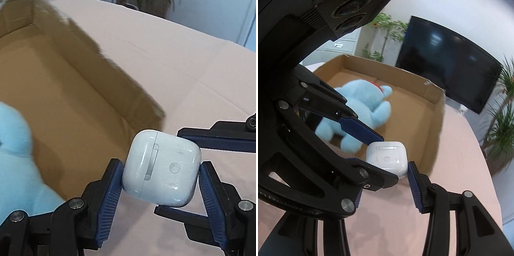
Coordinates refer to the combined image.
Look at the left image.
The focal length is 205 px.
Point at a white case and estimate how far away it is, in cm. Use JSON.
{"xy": [161, 169], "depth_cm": 13.3}
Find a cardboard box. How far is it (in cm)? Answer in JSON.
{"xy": [90, 60], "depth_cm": 26.8}
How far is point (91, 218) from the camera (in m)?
0.08
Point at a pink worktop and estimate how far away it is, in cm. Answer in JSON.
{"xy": [190, 73], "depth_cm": 43.4}
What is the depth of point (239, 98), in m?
0.40
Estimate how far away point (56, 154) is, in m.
0.23
